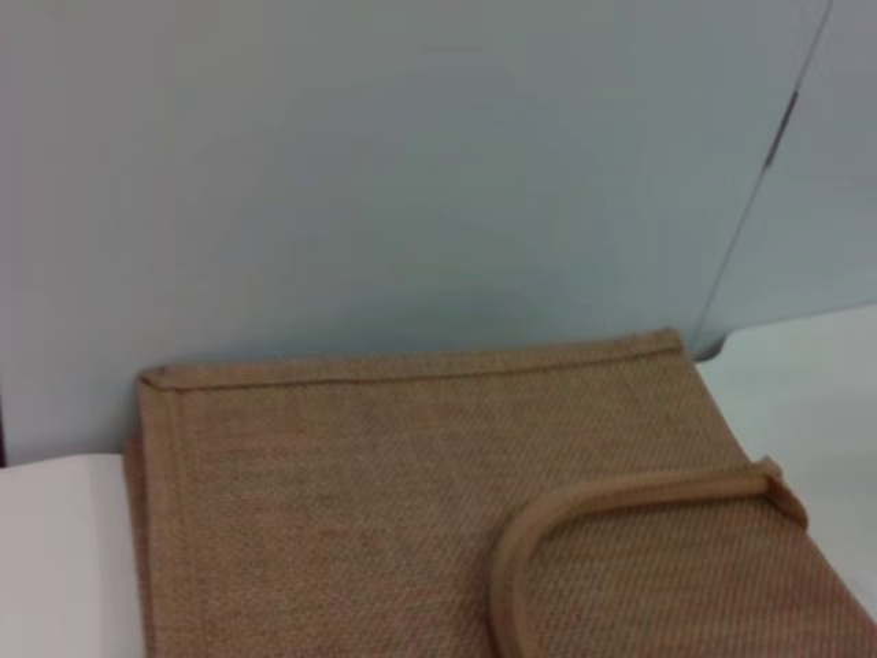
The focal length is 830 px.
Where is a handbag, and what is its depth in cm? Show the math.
Position in the image: (413, 480)
Edges: (130, 494), (794, 494)
Size in the image = 794 - 130 = 664 px
Physical size ~ 26.4 cm
Depth = focal length * physical size / size in the image = 830 * 26.4 / 664 = 33.0 cm
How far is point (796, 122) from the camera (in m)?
0.46
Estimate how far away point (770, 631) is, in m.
0.30
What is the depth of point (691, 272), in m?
0.49
